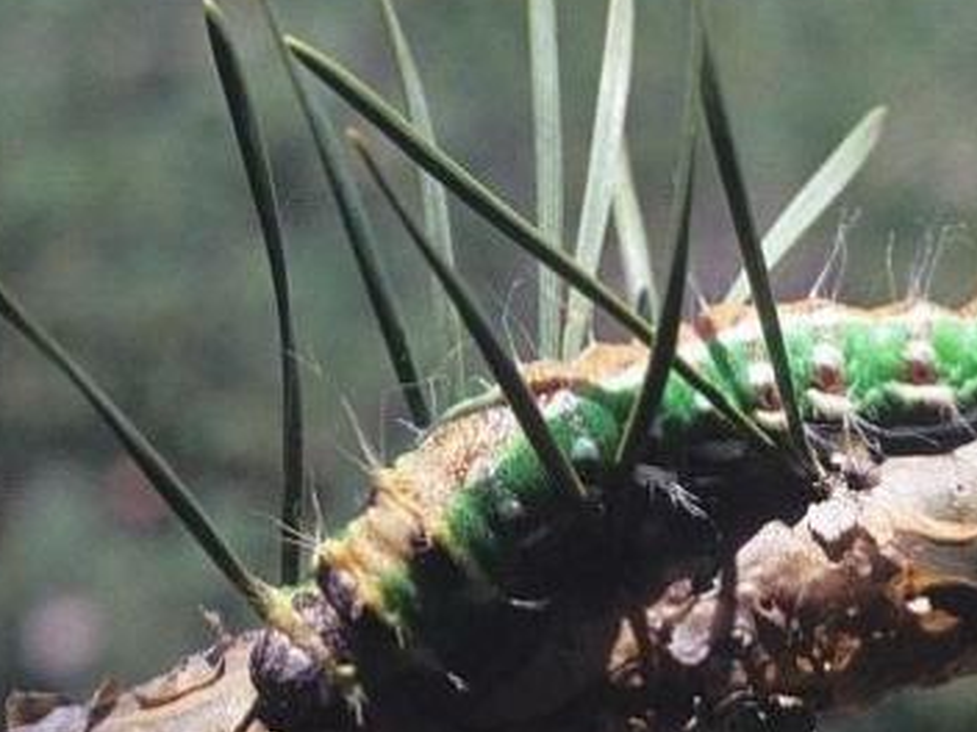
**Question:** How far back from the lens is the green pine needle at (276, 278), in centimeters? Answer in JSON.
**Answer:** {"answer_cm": 21.6}

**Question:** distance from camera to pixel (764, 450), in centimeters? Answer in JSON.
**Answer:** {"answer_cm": 21.3}

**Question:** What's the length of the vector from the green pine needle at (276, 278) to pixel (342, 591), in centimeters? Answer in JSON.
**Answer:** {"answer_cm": 2.3}

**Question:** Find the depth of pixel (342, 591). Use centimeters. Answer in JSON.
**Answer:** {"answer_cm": 20.7}

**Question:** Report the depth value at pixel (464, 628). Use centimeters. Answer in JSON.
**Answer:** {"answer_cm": 20.7}

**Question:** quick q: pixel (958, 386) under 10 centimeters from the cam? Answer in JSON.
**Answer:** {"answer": false}

